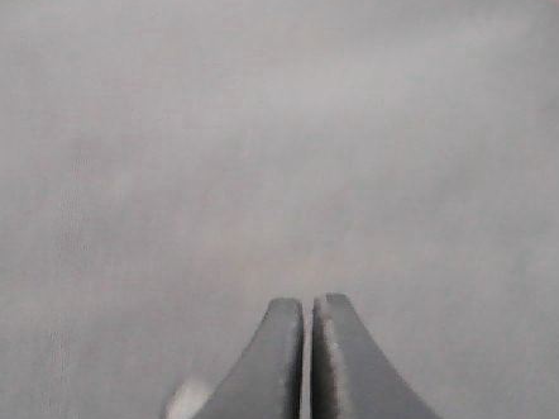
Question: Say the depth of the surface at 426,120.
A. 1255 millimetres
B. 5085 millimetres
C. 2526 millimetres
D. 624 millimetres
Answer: D

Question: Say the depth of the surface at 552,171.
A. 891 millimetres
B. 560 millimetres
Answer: B

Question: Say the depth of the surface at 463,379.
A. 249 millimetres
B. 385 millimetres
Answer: B

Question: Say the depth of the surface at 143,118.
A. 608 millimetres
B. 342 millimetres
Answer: A

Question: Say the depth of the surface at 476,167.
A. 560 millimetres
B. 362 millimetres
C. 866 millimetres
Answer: A

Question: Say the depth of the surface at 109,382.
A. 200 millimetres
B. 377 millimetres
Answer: B

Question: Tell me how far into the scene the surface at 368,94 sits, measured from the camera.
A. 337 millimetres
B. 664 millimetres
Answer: B

